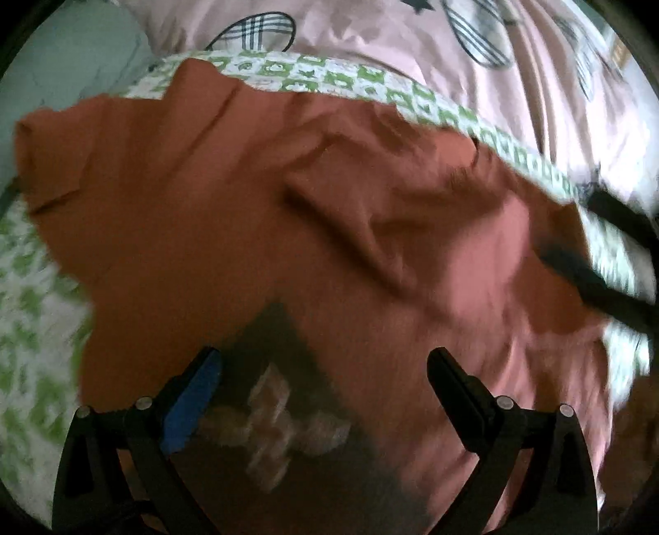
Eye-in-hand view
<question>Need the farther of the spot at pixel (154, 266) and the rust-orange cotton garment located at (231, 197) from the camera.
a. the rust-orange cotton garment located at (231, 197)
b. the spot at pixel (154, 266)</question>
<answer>a. the rust-orange cotton garment located at (231, 197)</answer>
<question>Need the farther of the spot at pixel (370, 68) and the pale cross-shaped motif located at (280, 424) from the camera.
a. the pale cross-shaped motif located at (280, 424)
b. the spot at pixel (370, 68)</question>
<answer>b. the spot at pixel (370, 68)</answer>
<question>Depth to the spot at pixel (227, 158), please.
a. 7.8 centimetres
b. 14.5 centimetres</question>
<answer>b. 14.5 centimetres</answer>
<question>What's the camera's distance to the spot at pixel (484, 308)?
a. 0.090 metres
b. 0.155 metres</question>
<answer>b. 0.155 metres</answer>
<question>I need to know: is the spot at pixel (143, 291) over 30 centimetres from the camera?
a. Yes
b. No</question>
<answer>b. No</answer>
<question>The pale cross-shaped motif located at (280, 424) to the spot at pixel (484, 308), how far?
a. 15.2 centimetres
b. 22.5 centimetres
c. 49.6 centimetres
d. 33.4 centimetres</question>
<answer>a. 15.2 centimetres</answer>
